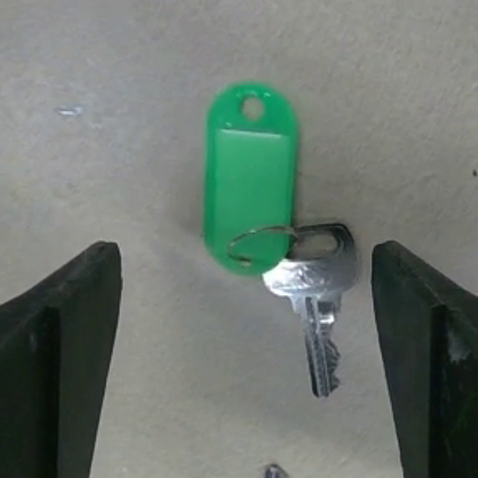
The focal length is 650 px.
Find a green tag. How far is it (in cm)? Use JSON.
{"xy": [251, 123], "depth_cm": 15.6}
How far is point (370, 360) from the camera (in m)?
0.17
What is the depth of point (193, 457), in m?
0.20
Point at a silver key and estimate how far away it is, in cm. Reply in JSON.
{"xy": [314, 281], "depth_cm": 16.8}
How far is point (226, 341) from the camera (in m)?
0.18
